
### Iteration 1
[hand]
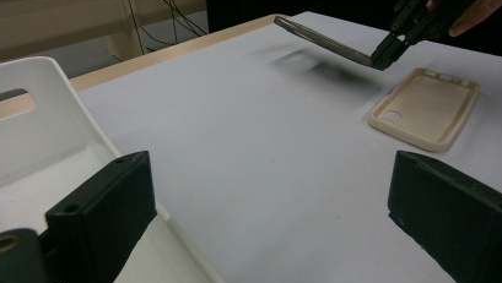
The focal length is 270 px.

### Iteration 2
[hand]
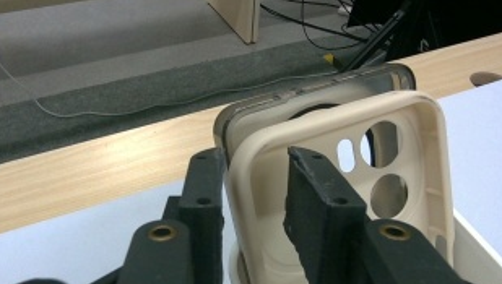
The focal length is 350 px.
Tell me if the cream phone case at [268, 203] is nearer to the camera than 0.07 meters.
No.
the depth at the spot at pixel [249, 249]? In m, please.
0.10 meters.
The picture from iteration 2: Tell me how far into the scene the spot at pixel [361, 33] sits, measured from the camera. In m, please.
1.75 meters.
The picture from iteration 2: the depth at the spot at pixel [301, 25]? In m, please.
1.92 meters.
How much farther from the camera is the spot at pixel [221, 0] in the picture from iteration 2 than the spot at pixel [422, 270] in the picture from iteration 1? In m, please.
1.69 meters.
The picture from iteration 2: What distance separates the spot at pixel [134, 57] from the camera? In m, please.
1.66 meters.
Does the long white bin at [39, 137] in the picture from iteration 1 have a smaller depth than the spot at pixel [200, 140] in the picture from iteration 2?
Yes.
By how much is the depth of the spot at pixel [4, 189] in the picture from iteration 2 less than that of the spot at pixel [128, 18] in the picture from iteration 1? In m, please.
1.23 meters.
